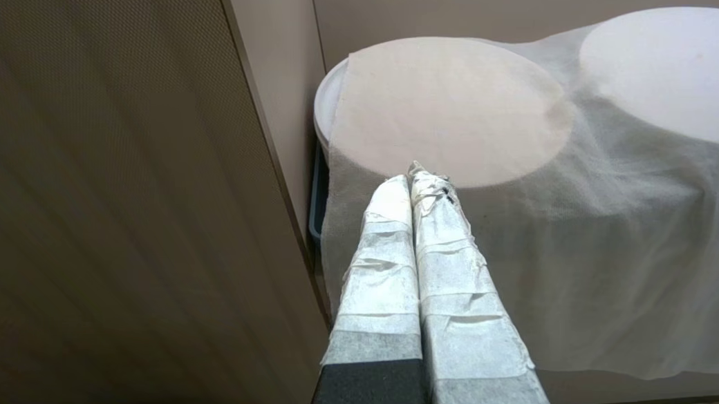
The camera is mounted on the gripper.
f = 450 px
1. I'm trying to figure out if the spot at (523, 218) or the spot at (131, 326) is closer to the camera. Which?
spot at (523, 218)
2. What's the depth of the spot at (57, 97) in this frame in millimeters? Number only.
253
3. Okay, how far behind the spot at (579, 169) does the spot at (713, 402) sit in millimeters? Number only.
277
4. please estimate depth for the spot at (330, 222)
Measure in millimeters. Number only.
367
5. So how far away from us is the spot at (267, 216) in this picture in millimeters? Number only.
319
